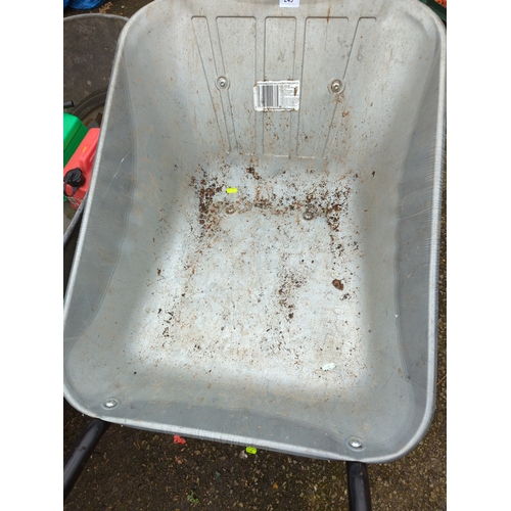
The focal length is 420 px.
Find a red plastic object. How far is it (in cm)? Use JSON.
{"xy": [83, 165], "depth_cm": 103.4}
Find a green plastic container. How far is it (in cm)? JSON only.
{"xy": [73, 135], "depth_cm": 105.8}
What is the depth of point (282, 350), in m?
0.97
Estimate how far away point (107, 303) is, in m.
0.88
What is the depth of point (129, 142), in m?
0.90
